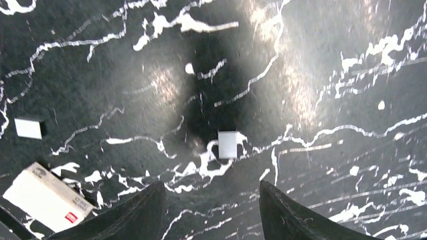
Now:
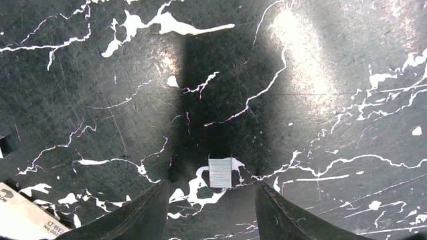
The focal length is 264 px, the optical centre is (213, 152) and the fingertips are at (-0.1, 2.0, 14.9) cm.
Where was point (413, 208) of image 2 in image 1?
[385, 172]
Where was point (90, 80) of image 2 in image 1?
[122, 69]
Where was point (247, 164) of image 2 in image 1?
[249, 137]
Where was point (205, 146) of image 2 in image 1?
[215, 123]
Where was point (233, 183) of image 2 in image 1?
[238, 155]
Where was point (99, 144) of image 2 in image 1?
[125, 124]
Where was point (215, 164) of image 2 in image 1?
[223, 139]
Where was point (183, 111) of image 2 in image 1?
[197, 93]
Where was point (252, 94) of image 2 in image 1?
[253, 77]
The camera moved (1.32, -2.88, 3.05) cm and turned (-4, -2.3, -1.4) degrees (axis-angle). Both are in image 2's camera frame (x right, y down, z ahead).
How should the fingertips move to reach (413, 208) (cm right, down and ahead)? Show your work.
Same point in image 1: (385, 172)
Lens distortion: small
Without the rotation = (385, 172) rotated by (4, 2.3, 1.4) degrees = (400, 158)
Parallax in y = 158 − 208 = -50 px
Pixels from centre = 158 − 152 = 6 px
Depth = (focal length × move down − pixels from centre × move ahead) / parallax = (264 × (-2.88) − 6 × 3.05) / (-50) = (-760.32 − 18.3) / (-50) = -778.62 / (-50) = 15.6 cm
Right of the camera ≈ 12.0 cm
Down from the camera ≈ 3.4 cm
From the fingertips = (right, down, depth) − fingertips = (12.0, 3.4, 15.6) − (-0.1, 2.0, 14.9) = (12.1, 1.4, 0.7) cm
Between the fingers? no
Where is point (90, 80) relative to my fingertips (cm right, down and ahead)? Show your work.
Same point in image 1: (122, 69)
Lens distortion: small
Without the rotation = (122, 69) rotated by (4, 2.3, 1.4) degrees = (134, 47)
Parallax in x = 134 − 90 = 44 px
Pixels from centre = 134 − 213 = -79 px
Depth = (focal length × move right − pixels from centre × move ahead) / parallax = (264 × 1.32 − (-79) × 3.05) / 44 = (348.48 − (-240.95)) / 44 = 589.43 / 44 = 13.4 cm
Right of the camera = (x − centre x) × depth / focal length = (90 − 213) × 13.4 / 264 = -6.2 cm
Down from the camera = (y − centre y) × depth / focal length = (80 − 152) × 13.4 / 264 = -3.7 cm
From the fingertips = (right, down, depth) − fingertips = (-6.2, -3.7, 13.4) − (-0.1, 2.0, 14.9) = (-6.1, -5.7, -1.5) cm
Between the fingers? no
